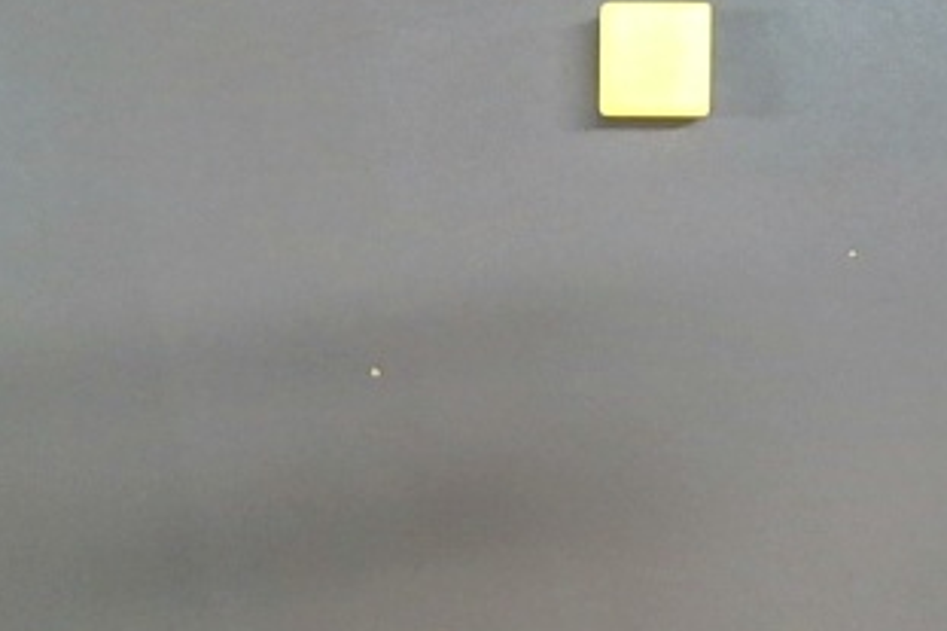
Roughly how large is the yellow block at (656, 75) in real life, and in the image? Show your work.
Physical size: about 5.1 cm
Opposite edges: (656, 1), (656, 117)
Apparent size = 117 - 1 = 116 px
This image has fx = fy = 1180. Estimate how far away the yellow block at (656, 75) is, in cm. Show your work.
Distance from the camera = focal length * physical size / apparent size = 1180 * 5.1 / 116 = 51.9 cm
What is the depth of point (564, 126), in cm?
57.7
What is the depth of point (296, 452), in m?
0.610
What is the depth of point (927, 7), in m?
0.562
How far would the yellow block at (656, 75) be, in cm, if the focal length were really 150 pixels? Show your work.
Distance from the camera = focal length * physical size / apparent size = 150 * 5.1 / 116 = 6.6 cm
